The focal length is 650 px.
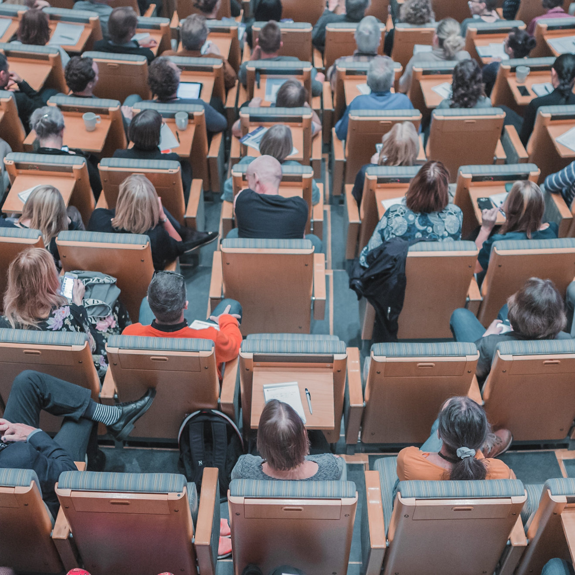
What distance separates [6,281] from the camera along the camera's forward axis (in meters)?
3.53

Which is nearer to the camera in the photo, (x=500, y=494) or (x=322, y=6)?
(x=500, y=494)

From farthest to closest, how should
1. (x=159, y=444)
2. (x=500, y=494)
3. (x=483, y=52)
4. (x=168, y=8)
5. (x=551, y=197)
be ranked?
(x=168, y=8) > (x=483, y=52) > (x=551, y=197) > (x=159, y=444) > (x=500, y=494)

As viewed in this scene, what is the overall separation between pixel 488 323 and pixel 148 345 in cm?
198

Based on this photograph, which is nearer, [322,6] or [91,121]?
[91,121]

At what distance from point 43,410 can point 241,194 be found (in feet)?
5.07

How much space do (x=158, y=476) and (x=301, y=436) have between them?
517 mm

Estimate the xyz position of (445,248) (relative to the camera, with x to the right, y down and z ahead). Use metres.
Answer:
(0.78, -0.19, 3.24)

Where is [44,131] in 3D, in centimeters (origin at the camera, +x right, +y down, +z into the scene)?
(-153, -98, 412)

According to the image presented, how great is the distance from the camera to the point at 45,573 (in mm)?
2674

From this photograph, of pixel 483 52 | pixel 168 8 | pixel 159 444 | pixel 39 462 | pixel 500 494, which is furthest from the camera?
pixel 168 8

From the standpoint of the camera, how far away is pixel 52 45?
5598mm

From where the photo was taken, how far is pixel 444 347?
2.72m

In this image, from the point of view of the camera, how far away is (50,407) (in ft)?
9.36

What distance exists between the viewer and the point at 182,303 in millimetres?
2951

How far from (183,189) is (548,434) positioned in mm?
2730

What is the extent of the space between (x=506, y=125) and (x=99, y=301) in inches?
133

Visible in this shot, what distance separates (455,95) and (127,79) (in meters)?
2.51

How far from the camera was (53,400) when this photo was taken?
2832 millimetres

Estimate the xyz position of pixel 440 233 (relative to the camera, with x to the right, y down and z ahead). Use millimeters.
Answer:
(833, -296, 3572)

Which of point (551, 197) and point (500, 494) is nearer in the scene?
point (500, 494)

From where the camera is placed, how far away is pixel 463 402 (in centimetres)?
241

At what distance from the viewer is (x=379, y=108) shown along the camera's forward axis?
4730 millimetres
